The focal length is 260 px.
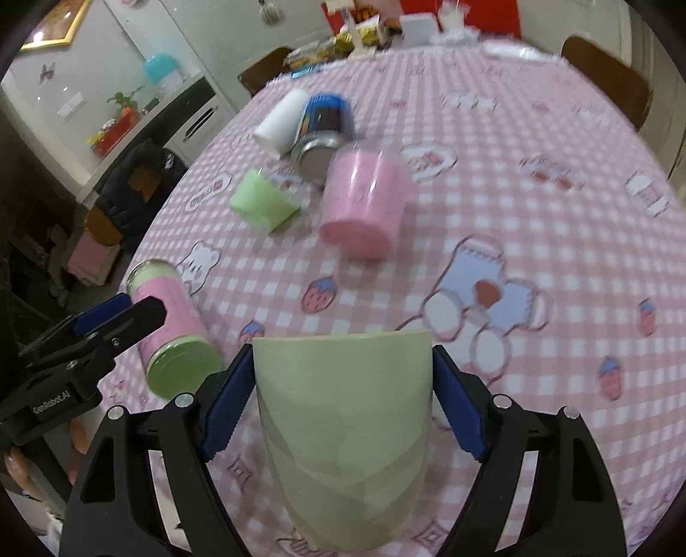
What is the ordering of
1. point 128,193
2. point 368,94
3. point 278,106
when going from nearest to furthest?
1. point 278,106
2. point 368,94
3. point 128,193

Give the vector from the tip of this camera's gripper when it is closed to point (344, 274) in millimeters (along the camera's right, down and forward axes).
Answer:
(1, -40, 74)

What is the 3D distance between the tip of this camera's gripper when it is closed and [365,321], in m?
0.053

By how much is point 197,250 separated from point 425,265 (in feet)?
0.861

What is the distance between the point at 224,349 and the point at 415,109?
0.361 m

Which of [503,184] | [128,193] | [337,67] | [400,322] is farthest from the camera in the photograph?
[128,193]

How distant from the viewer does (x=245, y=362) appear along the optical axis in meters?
0.096

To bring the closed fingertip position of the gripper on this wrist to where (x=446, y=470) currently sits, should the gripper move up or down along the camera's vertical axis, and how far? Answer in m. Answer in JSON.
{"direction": "down", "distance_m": 0.075}

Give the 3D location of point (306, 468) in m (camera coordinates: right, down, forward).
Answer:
(-0.014, 0.071, 0.081)

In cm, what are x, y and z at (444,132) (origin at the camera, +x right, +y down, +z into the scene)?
(11.5, -16.6, 25.1)

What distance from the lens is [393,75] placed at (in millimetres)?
379

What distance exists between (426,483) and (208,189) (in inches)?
17.42

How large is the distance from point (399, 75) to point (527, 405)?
0.519 metres

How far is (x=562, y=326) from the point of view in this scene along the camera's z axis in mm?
128

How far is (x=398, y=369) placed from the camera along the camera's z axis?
0.285ft

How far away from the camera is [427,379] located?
0.096m

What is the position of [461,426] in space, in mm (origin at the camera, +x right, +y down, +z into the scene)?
(40, 49, 72)

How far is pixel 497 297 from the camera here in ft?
0.509

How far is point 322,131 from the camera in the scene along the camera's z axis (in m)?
0.208

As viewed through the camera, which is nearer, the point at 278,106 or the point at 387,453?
the point at 387,453

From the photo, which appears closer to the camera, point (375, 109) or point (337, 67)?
point (375, 109)

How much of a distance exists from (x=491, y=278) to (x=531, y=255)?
0.040m

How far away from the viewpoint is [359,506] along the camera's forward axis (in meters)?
0.076

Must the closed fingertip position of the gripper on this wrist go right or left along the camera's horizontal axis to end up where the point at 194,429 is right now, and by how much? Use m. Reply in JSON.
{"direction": "left", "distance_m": 0.045}

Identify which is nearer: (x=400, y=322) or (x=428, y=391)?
(x=428, y=391)

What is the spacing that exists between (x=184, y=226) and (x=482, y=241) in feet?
1.229

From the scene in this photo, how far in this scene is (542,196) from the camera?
0.573 ft
